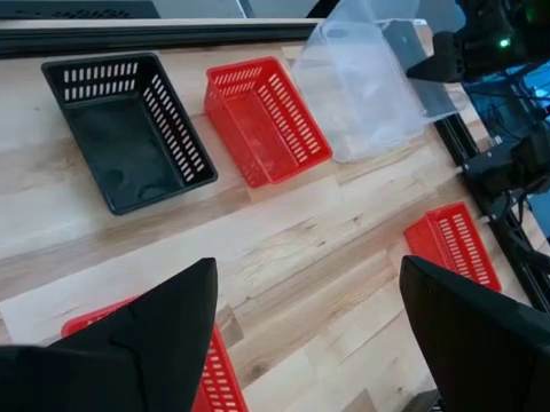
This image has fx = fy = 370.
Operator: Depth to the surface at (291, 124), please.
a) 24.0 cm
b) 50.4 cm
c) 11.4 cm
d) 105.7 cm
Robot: b) 50.4 cm
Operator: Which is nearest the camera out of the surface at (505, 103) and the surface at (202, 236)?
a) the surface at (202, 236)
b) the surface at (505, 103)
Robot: a) the surface at (202, 236)
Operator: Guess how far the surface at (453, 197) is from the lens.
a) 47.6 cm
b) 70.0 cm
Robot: b) 70.0 cm
